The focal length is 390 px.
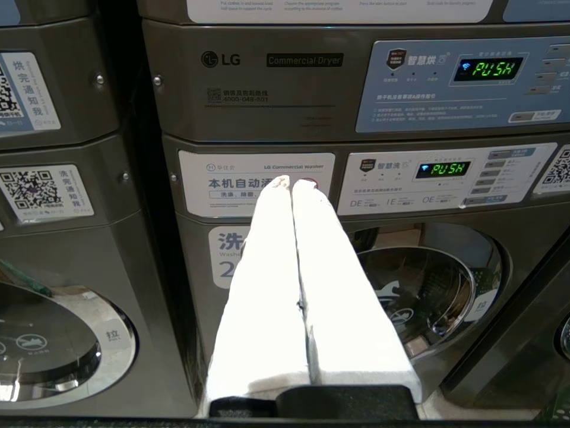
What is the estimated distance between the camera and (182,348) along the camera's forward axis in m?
0.896

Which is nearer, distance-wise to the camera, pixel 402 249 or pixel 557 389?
pixel 402 249

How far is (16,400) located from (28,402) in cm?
2.7

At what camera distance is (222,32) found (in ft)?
1.202

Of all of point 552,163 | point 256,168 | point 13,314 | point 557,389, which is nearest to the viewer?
point 256,168

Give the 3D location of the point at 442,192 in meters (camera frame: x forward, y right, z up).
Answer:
(0.564, 0.218, 0.030)

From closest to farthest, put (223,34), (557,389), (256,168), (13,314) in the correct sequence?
(223,34)
(256,168)
(13,314)
(557,389)

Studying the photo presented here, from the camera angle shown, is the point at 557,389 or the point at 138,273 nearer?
the point at 138,273

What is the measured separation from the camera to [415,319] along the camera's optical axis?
862 mm

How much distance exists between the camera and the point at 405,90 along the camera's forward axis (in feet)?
1.432

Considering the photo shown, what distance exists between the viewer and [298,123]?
0.449m

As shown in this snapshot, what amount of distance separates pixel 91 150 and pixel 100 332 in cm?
41.1

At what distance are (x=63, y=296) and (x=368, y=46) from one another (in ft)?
1.960

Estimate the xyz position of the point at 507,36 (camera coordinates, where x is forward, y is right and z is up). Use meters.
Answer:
(0.414, 0.225, 0.180)

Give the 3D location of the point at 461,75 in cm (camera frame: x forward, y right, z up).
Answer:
(43.6, 18.9, 15.0)

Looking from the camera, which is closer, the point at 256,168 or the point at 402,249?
the point at 256,168

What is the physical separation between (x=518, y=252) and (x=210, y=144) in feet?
1.923

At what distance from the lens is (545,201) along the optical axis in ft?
2.063

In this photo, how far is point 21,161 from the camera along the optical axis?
435mm

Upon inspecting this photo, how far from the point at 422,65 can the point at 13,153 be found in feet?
1.521

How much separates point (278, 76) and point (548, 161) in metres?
0.406

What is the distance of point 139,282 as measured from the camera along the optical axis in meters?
0.654

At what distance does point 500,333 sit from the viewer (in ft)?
3.216
